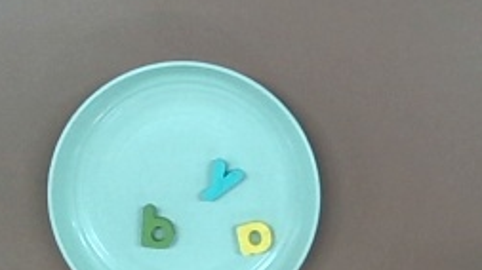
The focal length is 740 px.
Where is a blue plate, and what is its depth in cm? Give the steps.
Pixel: (181, 172)
Edge pixels: (48, 195), (319, 195)
Span in the image = 319 - 48 = 271 px
True span ≈ 19.8 cm
Distance = focal length * true span / span in the image = 740 * 19.8 / 271 = 54.1 cm
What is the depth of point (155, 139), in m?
0.550
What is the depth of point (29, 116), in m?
0.555
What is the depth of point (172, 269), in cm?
56.6
